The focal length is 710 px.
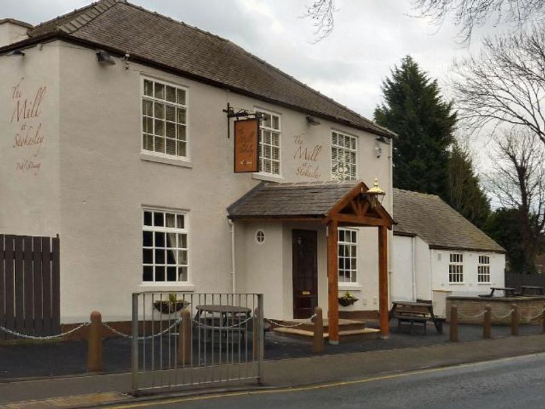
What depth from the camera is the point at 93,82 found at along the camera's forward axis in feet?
48.6

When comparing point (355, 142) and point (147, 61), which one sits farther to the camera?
point (355, 142)

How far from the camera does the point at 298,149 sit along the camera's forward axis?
20.1 m

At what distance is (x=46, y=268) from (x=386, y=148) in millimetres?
13339

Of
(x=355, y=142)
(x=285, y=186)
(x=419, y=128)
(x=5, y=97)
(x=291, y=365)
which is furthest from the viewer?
(x=419, y=128)

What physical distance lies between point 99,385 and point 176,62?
9.17m

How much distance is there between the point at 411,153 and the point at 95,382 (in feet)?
123

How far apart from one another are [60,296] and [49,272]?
0.55 meters

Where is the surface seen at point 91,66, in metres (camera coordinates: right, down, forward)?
(-3.77, -2.87, 14.80)

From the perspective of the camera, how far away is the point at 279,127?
19.5 m

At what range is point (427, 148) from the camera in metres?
45.0

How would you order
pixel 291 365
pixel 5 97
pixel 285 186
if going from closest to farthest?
pixel 291 365
pixel 5 97
pixel 285 186

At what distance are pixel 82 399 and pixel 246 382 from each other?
264 cm

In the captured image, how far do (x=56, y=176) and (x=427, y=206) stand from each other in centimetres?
1976

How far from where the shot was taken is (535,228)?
44094mm

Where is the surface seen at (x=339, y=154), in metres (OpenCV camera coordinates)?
(2.05, -1.53, 21.66)

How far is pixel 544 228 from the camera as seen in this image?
4481 centimetres

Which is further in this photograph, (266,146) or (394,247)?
(394,247)

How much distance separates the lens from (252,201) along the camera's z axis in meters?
18.0

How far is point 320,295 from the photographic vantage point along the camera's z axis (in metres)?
19.2

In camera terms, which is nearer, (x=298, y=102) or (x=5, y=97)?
(x=5, y=97)

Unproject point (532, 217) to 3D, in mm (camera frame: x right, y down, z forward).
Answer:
(16395, 795, 44812)

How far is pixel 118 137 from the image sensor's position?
1525 centimetres
